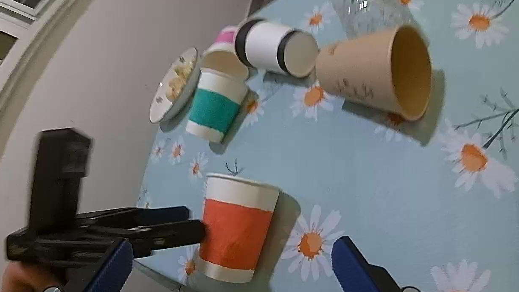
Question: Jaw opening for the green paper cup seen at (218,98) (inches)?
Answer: 2.5in wide.

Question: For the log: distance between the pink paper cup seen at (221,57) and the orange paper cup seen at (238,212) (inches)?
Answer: I get 9.7in.

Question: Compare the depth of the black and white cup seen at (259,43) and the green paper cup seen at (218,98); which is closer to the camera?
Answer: The black and white cup is the nearer one.

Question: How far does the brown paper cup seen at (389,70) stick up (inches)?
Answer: It stands 2.6in high.

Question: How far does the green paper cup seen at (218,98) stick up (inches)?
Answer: Its top is 2.6in up.

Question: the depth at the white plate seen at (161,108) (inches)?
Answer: Looks like 25.1in.

